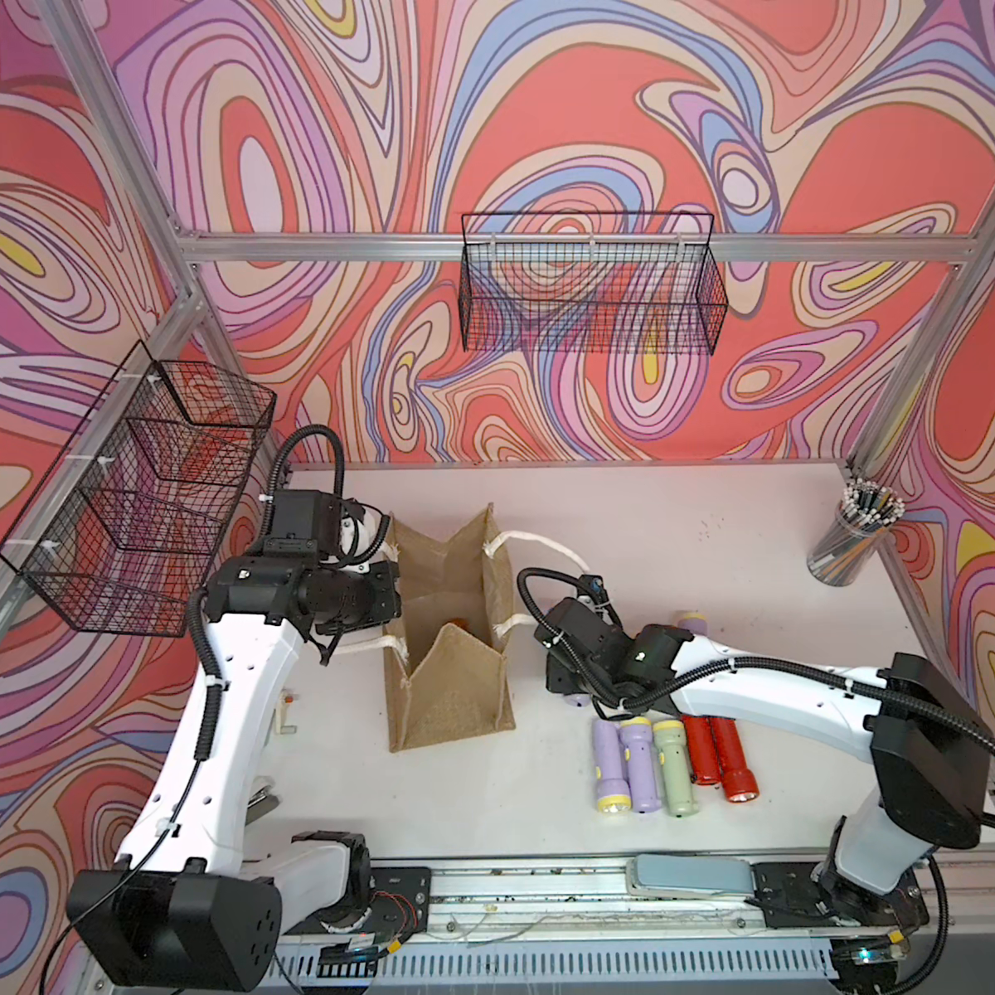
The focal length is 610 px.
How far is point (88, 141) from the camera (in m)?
0.756
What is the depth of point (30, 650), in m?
0.668
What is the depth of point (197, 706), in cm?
43.8
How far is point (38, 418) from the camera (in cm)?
67.8
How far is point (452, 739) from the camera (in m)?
0.862
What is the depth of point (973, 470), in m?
0.936
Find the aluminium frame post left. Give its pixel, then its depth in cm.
(201, 289), 94.6 cm
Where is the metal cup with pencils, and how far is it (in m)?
(866, 512), 0.920 m
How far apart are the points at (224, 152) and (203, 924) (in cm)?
90.2
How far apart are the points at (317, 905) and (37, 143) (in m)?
0.876
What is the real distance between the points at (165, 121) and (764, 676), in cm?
98.4
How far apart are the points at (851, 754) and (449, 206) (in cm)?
85.3
